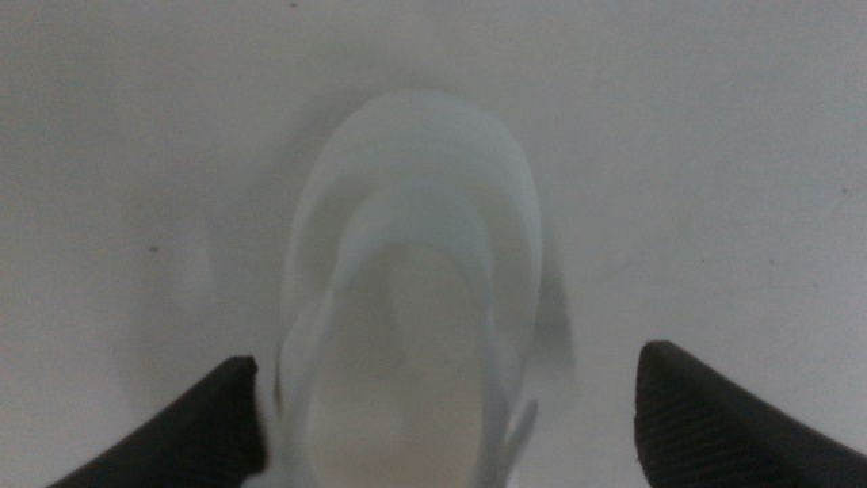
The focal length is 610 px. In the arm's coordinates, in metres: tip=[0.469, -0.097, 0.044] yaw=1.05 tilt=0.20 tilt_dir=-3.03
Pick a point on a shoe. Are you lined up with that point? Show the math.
Shoe: pixel (412, 312)
Going straight down, the gripper lands at: (465, 357)
Offset right in the image ≈ -0.011 m
Offset up in the image ≈ 0.011 m
Image right, in the arm's axes = (cos(yaw), sin(yaw)) = (cos(1.05), sin(1.05)) = (0.498, 0.867)
Image up, in the arm's axes = (-sin(yaw), cos(yaw)) = (-0.867, 0.498)
Move = offset right × image right + offset up × image up = -0.011 × (0.498, 0.867) + 0.011 × (-0.867, 0.498) = (-0.015, -0.004) m
New position = tip + move = (0.469, -0.097) + (-0.015, -0.004) = (0.454, -0.101) m
Length of the move = √((-0.015)² + (-0.004)²) = 0.016 m
Lined up (within 0.02 m)? 0.016 < 0.02, so yes
